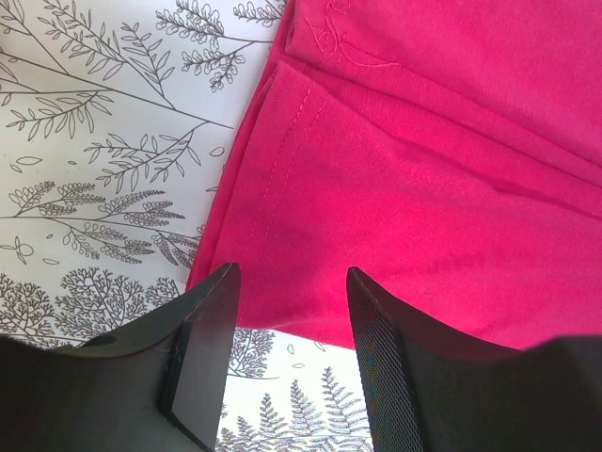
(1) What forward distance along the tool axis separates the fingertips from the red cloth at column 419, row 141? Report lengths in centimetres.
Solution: 5.5
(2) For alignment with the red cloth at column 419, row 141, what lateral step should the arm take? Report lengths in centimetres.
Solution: 5.8 right
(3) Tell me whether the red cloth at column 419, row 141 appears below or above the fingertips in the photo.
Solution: above
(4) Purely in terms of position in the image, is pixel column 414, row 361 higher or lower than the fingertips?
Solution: lower
